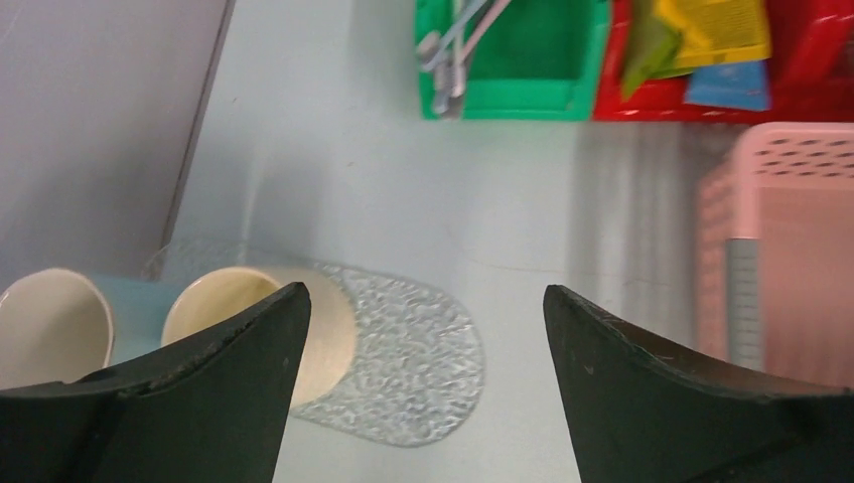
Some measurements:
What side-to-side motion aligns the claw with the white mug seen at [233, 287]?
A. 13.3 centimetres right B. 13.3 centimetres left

B. 13.3 centimetres left

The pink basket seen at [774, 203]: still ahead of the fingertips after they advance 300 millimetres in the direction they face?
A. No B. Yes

A. No

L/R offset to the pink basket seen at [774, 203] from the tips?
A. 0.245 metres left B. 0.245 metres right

B. 0.245 metres right

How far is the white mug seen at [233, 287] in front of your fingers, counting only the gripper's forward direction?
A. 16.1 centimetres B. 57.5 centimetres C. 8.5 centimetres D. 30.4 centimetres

C. 8.5 centimetres

